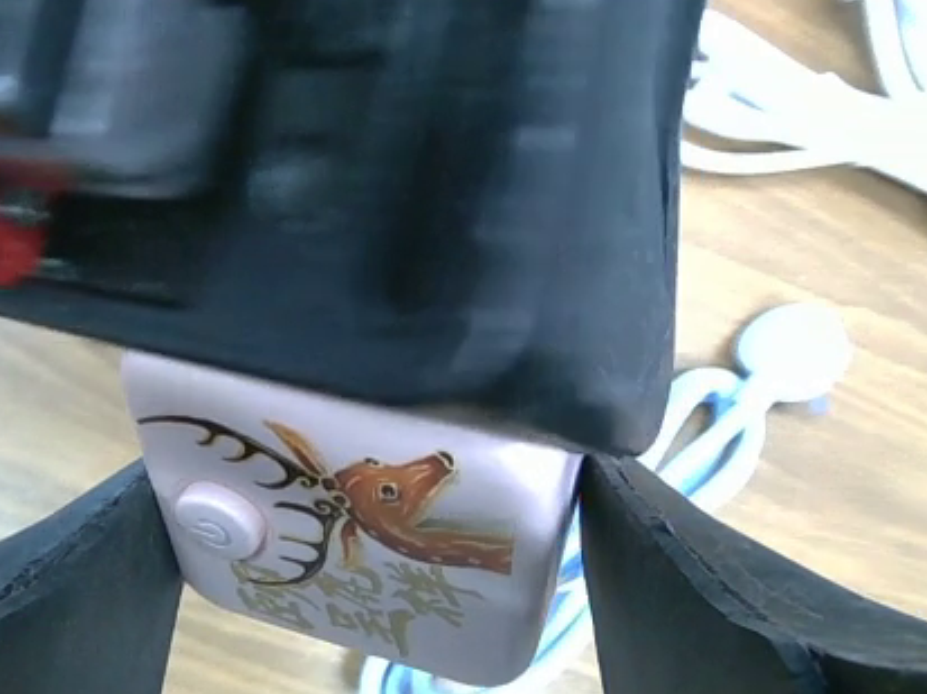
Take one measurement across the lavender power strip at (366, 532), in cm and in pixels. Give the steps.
True size ≈ 5.6 cm
Endpoints: (151, 485), (557, 574)
Apparent size = √((557 − 151)² + (574 − 485)²) = 416 px
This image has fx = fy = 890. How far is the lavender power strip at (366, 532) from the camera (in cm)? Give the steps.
Distance from the camera = focal length × true size ÷ apparent size = 890 × 5.6 ÷ 416 = 12.0 cm
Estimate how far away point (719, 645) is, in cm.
7.6
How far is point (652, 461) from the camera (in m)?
0.327
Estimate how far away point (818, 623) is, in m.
0.075
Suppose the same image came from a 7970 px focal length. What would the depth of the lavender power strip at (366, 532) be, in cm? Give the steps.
Distance from the camera = focal length × true size ÷ apparent size = 7970 × 5.6 ÷ 416 = 107.3 cm
